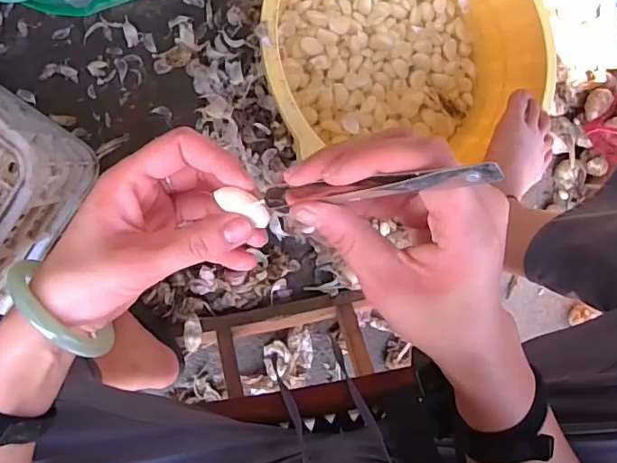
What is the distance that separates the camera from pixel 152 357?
67.5 cm

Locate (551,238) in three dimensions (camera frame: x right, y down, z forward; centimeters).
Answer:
(22.1, 0.8, 46.8)

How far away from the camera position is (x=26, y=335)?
26.2 centimetres

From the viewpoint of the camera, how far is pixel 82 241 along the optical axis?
0.260 m

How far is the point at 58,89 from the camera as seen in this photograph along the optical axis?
71.3cm

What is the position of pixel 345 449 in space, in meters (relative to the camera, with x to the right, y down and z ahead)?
(0.036, 0.188, 0.456)

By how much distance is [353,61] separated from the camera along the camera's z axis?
739 millimetres

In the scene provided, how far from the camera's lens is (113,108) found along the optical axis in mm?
729

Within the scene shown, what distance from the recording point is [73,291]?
25.6 cm

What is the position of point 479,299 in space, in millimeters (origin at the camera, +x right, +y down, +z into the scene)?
(78, 31, 242)

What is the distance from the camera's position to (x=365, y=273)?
0.242 metres

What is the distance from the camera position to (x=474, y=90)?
77.3cm
